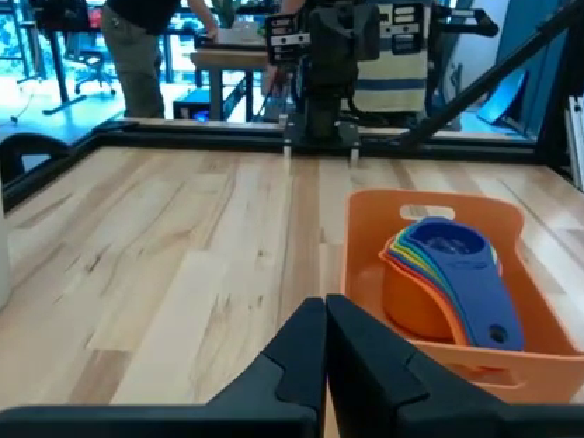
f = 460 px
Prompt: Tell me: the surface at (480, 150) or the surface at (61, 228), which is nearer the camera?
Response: the surface at (61, 228)

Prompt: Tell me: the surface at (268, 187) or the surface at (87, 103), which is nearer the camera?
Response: the surface at (268, 187)

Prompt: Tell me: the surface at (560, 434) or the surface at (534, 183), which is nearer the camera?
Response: the surface at (560, 434)

